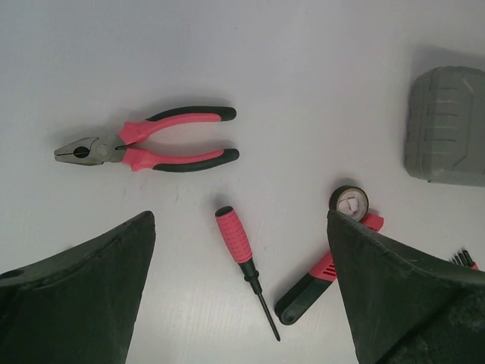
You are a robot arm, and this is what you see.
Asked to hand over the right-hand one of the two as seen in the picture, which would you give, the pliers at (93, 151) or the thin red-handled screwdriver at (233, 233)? The thin red-handled screwdriver.
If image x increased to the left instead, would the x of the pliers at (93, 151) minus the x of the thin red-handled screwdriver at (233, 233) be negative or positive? Positive.
